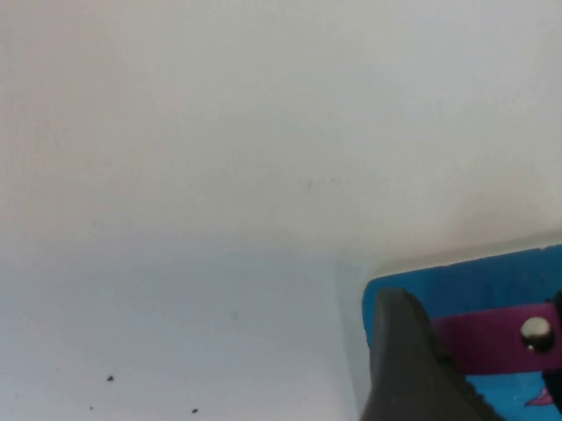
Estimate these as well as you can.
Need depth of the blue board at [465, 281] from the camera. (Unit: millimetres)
142 mm, roughly.
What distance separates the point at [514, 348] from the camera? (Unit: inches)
That's 4.4 in.
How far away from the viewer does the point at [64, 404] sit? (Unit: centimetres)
15.9 cm.
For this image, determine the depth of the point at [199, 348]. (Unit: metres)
Its depth is about 0.155 m.
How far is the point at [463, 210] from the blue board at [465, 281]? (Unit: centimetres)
Close to 2.0 cm.
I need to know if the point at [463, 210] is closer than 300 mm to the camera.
Yes
